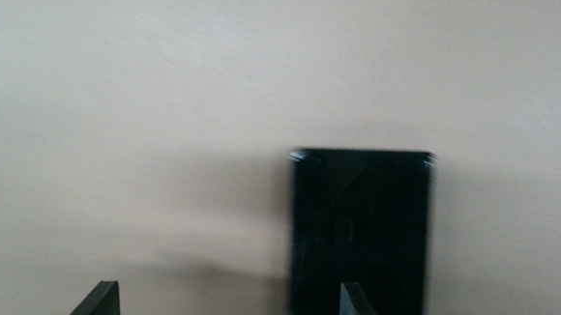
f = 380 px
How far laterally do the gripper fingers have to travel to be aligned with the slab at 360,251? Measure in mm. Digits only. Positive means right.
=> 60
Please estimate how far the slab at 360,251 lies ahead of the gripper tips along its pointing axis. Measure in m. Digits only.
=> 0.012
